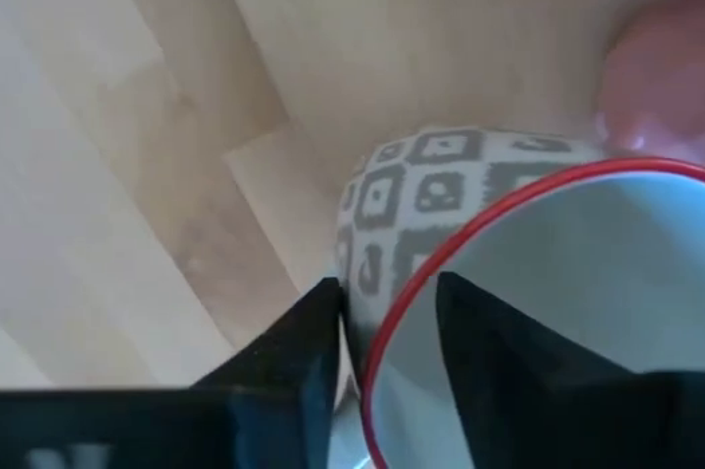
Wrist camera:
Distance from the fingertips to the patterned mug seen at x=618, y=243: 67mm.
